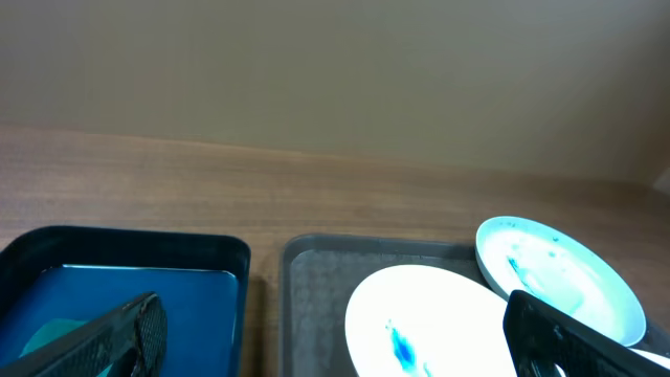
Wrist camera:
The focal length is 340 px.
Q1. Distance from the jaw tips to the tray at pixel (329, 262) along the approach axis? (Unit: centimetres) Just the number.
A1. 23.0

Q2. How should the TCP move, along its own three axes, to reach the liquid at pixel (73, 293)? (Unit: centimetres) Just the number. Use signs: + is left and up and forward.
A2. 21.5, -12.7, 13.9

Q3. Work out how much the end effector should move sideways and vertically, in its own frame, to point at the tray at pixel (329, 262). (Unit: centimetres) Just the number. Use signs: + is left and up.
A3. 0.7, -16.4

